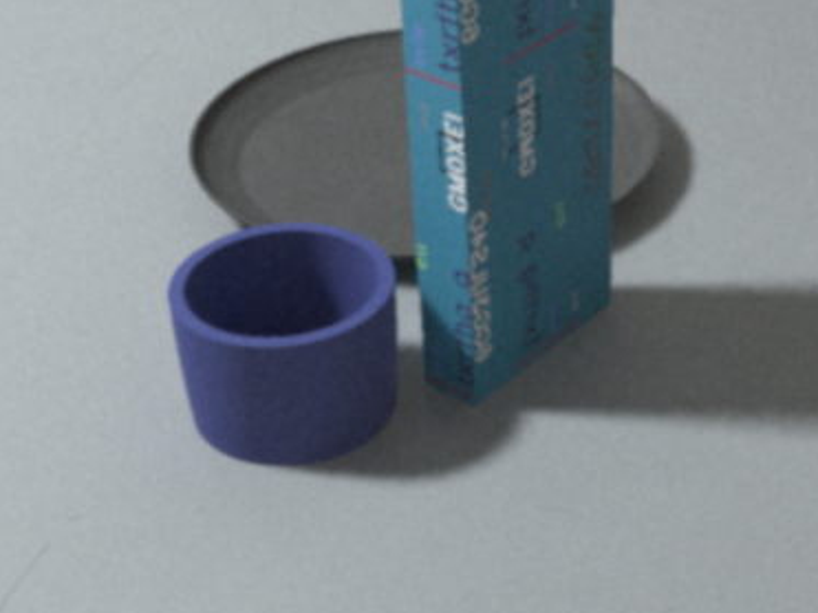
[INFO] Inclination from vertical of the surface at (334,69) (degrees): 67 deg
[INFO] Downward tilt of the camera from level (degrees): 34 deg
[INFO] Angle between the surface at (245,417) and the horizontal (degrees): 87 deg
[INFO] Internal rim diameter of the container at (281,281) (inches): 1.9 inches
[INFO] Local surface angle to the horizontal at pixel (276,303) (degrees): 87 deg
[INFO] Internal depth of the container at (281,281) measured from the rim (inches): 1.3 inches
